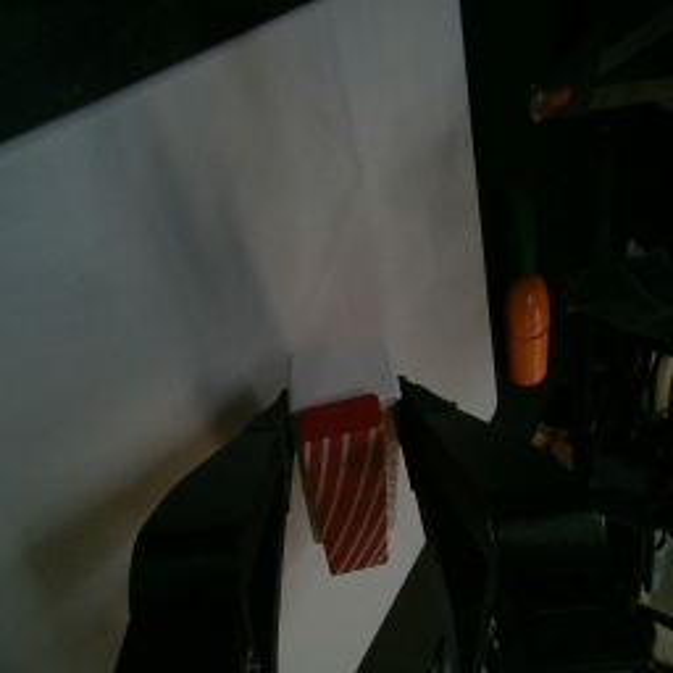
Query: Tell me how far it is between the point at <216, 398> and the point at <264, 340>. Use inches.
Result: ~1 inch
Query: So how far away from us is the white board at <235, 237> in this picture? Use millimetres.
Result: Approximately 155 millimetres.
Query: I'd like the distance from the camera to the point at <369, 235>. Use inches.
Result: Its depth is about 8 inches.
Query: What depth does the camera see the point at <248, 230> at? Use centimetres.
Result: That's 16 centimetres.
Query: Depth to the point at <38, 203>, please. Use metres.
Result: Close to 0.11 metres.
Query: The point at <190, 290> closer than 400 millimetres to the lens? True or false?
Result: True.
